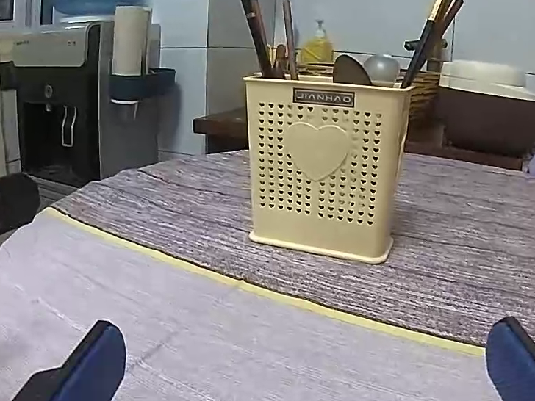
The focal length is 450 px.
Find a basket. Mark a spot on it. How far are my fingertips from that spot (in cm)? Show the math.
Where the fingertips would meet: pixel (309, 319), depth ≈ 12.9 cm
Basket: pixel (326, 146), depth ≈ 37.8 cm
Ahead = object depth − fingertip depth = 37.8 − 12.9 = 24.9 cm
Right of the fingertips ≈ 1.7 cm
Down from the fingertips ≈ -7.7 cm
Distance = √(ahead² + right² + down²) = √(24.9² + 1.7² + (-7.7)²) = 26.1 cm
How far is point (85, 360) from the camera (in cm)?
8.8
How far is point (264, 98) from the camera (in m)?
0.383
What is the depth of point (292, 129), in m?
0.384
